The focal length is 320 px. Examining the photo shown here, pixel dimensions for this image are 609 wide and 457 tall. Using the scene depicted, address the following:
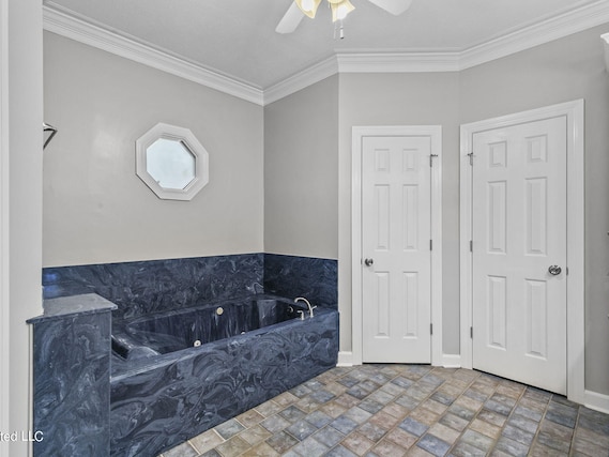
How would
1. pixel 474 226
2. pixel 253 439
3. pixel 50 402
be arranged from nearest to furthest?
1. pixel 50 402
2. pixel 253 439
3. pixel 474 226

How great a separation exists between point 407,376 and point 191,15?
327cm

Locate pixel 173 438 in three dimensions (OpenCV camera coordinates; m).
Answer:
(-0.74, 1.18, 1.75)

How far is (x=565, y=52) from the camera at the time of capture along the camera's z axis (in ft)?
7.74

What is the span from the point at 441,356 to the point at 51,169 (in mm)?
3487

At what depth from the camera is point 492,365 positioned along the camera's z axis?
2.69 m

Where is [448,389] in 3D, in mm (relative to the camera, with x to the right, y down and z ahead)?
(1091, 1218, 2451)

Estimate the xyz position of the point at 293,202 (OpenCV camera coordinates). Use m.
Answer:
(-0.12, -0.27, 3.37)

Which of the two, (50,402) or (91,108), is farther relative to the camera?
(91,108)

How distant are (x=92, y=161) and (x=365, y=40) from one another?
242 centimetres

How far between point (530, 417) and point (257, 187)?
9.99 feet

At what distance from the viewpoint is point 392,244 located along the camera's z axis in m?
2.91

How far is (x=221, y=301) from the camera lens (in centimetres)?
316

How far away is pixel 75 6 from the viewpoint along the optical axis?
2166 mm

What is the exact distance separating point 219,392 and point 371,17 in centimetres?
282

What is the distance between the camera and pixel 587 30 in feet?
7.47

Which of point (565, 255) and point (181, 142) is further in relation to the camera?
point (181, 142)

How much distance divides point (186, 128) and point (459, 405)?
3.18 metres

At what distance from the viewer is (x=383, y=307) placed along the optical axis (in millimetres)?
2916

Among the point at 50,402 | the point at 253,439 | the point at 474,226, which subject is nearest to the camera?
the point at 50,402

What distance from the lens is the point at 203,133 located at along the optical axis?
3141 mm

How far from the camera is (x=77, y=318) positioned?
139 cm
